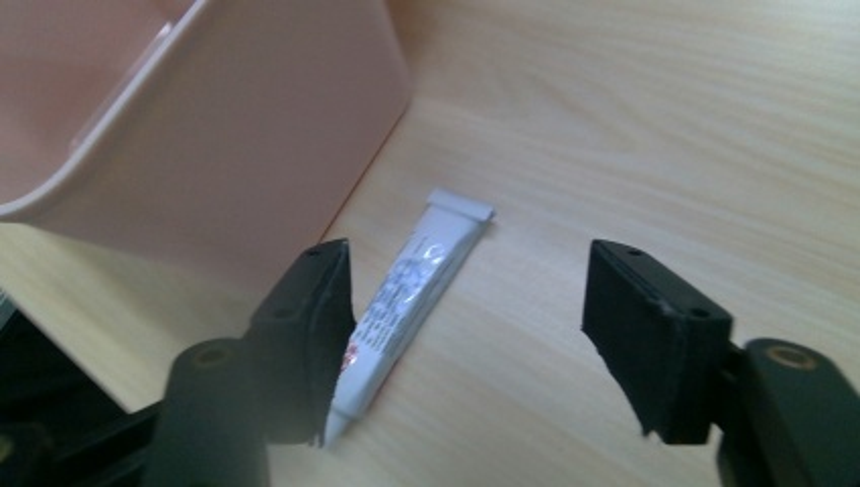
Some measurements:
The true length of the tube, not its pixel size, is 13.1 cm.
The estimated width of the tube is 2.4 cm.
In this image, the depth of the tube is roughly 20.0 cm.
